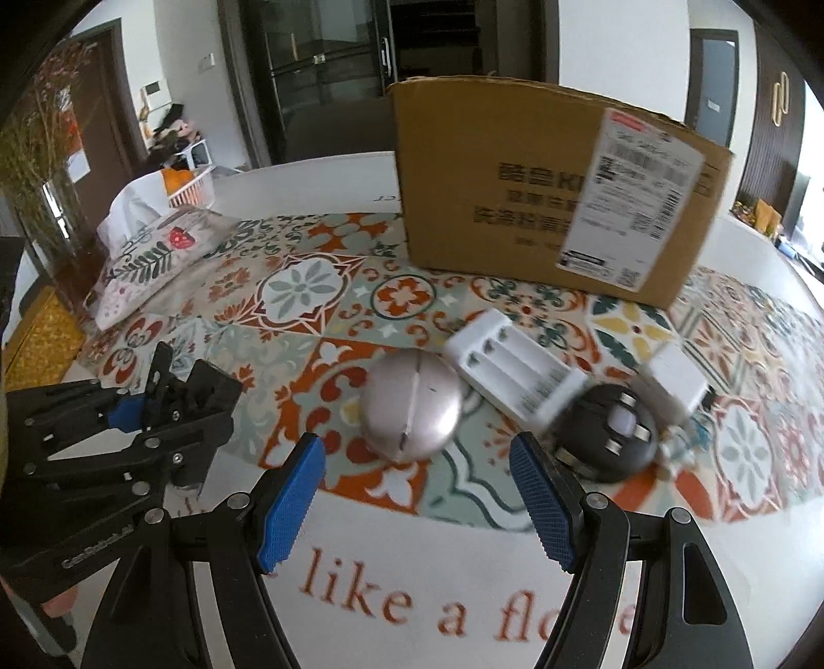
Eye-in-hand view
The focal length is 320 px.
Prompt: If the white adapter at (674, 384) were in the middle of the frame, which direction, left or right, would the camera turn to put the patterned tissue pouch at (154, 258) there instead?
A. left
B. right
Response: A. left

Prompt: Would an on-camera flash light the white battery charger at (515, 368) more strongly than the patterned tissue pouch at (154, 258)?
A. no
B. yes
Response: B. yes

Prompt: Would the patterned tissue pouch at (154, 258) be on the right or left hand side of a person facing the camera head-on?
A. left
B. right
Response: B. right

